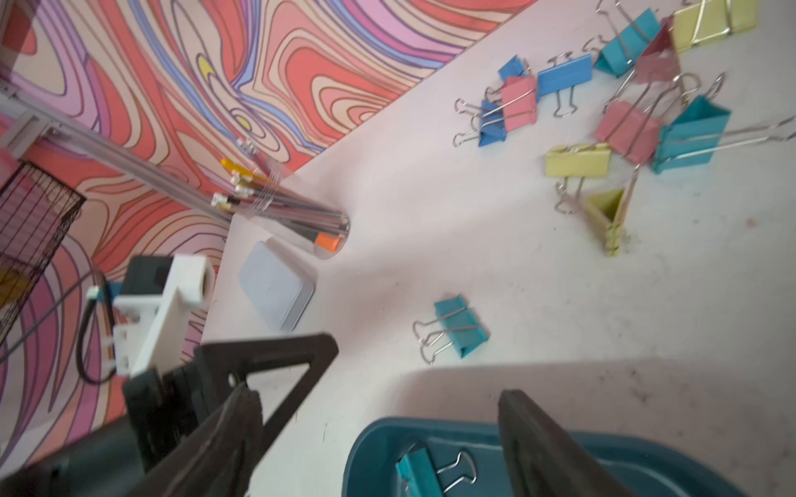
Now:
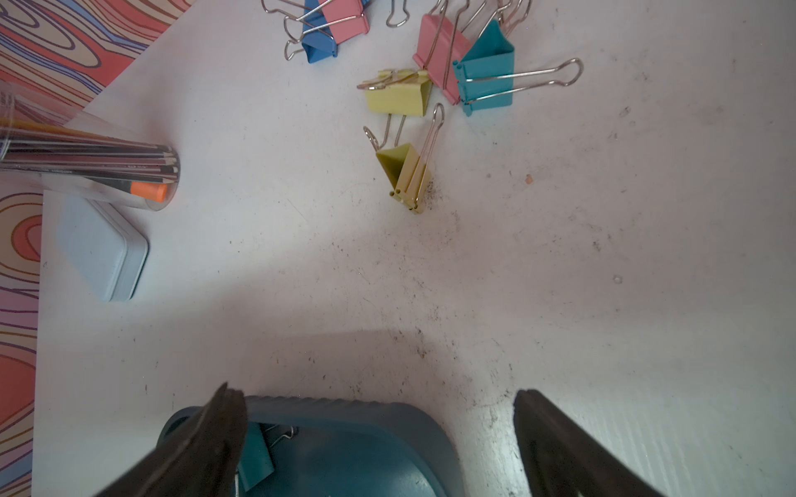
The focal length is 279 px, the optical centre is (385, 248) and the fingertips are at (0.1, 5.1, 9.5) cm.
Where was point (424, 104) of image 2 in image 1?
[608, 166]
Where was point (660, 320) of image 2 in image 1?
out of view
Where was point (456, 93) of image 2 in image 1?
[645, 156]
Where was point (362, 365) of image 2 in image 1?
[560, 406]
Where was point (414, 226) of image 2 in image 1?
[609, 268]
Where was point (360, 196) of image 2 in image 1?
[539, 243]
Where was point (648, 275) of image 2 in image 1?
out of view
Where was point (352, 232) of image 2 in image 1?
[533, 274]
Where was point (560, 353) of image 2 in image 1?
out of view
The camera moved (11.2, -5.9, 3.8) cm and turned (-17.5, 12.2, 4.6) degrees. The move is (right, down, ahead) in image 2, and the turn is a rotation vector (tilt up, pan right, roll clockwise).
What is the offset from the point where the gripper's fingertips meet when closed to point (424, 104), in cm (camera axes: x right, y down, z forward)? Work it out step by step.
Match in image 1: (608, 166)
Lens distortion: small
Corrected for the turn = (608, 166) rotated by (17.5, -12.2, -4.6) degrees = (537, 64)
Parallax in x = 537 − 424 = 113 px
Pixels from centre = 537 − 385 = 152 px
Depth = (focal length × move right − pixels from centre × move ahead) / parallax = (279 × 11.2 − 152 × 3.8) / 113 = (3124.8 − 577.6) / 113 = 2547.2 / 113 = 22.5 cm
Right of the camera ≈ 3.1 cm
Down from the camera ≈ -10.9 cm
Offset = (right, down, depth) − fingertips = (3.1, -10.9, 22.5) − (0.1, 5.1, 9.5) = (3.0, -16.0, 13.0) cm
Between the fingers? no
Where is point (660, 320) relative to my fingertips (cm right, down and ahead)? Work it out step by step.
Match in image 1: out of view, so can't triangulate
Estimated depth ≈ 16.2 cm
Right of the camera ≈ 16.0 cm
Down from the camera ≈ 3.9 cm
Offset = (right, down, depth) − fingertips = (16.0, 3.9, 16.2) − (0.1, 5.1, 9.5) = (15.9, -1.2, 6.7) cm
Between the fingers? no
